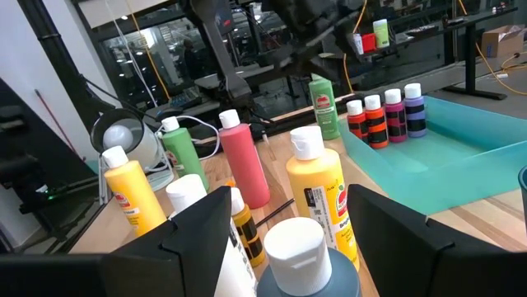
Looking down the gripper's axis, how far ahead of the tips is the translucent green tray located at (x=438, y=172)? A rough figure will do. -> 17 cm
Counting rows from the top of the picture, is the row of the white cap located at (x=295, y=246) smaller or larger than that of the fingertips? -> Larger
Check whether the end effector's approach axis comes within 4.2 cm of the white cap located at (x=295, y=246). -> Yes
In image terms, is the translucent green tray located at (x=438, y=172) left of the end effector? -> No
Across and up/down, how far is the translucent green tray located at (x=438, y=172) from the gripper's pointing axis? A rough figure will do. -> Right 18 cm / down 7 cm
